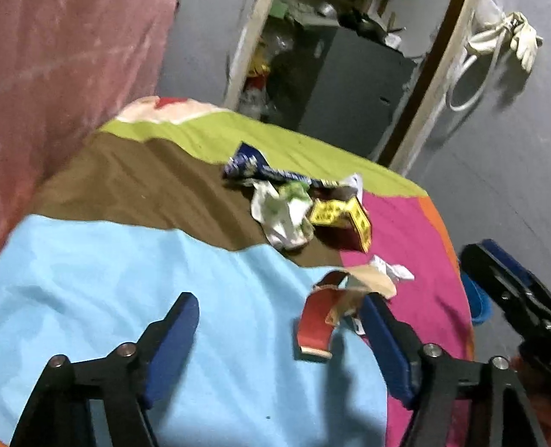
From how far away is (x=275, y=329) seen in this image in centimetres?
14.2

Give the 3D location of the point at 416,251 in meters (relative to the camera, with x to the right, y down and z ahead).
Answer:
(0.158, 0.031, 0.263)

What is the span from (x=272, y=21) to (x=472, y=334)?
1958 millimetres

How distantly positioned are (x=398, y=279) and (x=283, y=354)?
0.10m

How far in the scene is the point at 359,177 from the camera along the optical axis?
0.906ft

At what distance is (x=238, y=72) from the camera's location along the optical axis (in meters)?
0.68

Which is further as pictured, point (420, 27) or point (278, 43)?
point (278, 43)

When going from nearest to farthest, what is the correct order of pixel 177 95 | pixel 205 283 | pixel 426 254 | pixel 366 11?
pixel 205 283, pixel 426 254, pixel 177 95, pixel 366 11

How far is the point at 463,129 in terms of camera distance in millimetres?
782

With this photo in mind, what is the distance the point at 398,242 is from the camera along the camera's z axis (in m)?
0.27

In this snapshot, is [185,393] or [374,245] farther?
[374,245]

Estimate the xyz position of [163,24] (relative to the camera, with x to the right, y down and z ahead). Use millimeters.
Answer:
(-248, -441, 416)

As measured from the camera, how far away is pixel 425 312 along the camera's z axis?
199mm

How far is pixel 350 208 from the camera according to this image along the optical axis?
195 mm

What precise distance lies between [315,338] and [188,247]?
0.311 ft

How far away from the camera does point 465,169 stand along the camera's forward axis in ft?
2.55

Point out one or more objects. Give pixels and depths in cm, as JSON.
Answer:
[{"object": "patchwork cloth", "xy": [105, 290], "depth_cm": 12.2}]
